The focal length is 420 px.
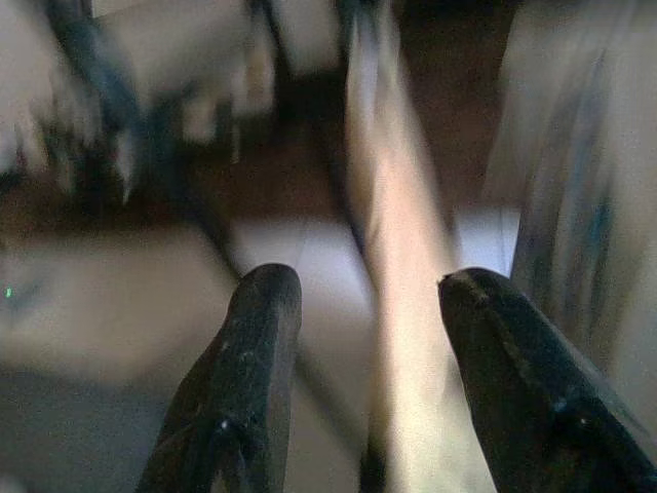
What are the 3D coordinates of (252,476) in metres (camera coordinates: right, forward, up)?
(-0.012, 0.061, -0.034)

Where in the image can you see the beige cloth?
(404, 256)

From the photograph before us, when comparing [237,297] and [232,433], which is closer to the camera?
[232,433]

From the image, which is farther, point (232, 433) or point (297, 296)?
point (297, 296)

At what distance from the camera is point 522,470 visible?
6.4 cm

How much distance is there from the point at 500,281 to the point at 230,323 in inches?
2.22

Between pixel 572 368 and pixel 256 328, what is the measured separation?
5.1 centimetres

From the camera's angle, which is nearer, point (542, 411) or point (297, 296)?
point (542, 411)

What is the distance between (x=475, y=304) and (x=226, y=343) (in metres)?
0.048

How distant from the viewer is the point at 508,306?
0.079m

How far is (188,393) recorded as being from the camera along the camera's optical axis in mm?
62

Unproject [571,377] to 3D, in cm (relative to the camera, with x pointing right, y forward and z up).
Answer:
(3.6, 6.2, -2.0)

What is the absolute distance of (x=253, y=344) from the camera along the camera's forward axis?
0.223 feet

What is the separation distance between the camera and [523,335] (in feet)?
0.232

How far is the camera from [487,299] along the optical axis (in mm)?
82

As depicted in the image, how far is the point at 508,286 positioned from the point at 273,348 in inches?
1.99

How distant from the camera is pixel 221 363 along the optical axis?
0.213 feet

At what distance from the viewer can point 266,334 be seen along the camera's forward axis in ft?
0.233
